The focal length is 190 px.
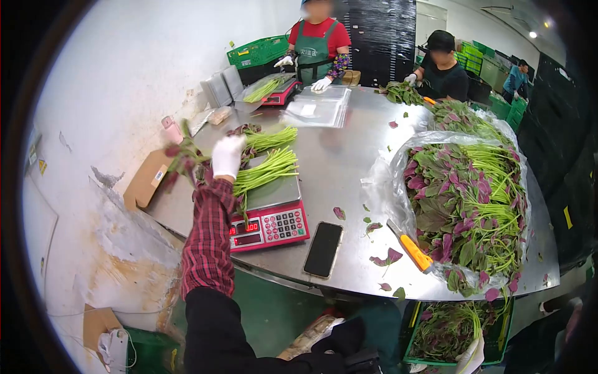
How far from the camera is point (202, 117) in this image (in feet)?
3.916

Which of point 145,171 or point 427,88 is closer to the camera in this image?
point 145,171

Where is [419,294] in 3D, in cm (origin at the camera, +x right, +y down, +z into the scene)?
(29.2, 27.4, 42.9)

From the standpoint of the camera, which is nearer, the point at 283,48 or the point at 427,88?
the point at 427,88

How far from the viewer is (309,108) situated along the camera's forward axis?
1010 mm

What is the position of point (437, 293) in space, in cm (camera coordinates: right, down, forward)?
(35.1, 28.0, 41.6)

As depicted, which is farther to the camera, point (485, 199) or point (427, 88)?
point (427, 88)

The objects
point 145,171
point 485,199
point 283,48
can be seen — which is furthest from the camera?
point 283,48

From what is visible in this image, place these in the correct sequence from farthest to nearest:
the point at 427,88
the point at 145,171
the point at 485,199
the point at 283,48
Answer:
the point at 283,48 → the point at 427,88 → the point at 145,171 → the point at 485,199

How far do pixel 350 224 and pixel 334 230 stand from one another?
0.185ft

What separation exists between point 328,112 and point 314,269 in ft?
2.690

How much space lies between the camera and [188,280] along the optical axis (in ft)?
0.796

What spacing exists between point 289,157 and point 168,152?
0.380m

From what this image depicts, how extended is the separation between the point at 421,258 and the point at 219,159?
1.944ft

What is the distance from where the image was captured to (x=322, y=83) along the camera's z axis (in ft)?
3.967

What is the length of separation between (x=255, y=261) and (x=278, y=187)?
0.779ft

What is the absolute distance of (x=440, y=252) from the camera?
449mm

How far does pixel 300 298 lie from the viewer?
3.530 ft

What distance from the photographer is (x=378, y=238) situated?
547mm

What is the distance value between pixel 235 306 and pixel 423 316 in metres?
0.815

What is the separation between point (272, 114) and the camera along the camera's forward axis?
1.146 m

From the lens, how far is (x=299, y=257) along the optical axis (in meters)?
0.534

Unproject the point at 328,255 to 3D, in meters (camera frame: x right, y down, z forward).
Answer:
(0.034, 0.166, 0.521)
